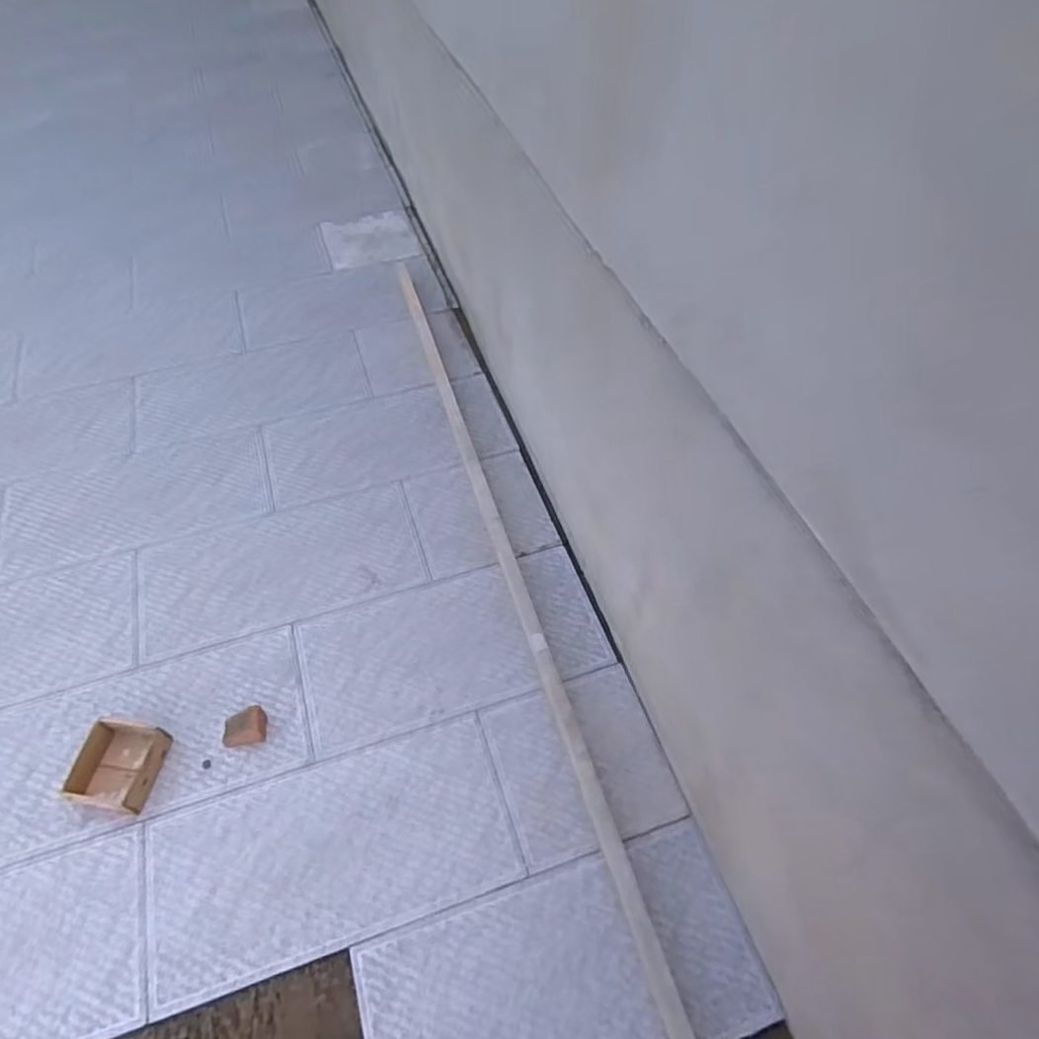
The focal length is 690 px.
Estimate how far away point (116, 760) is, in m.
1.23
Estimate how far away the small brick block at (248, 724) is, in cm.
130.8
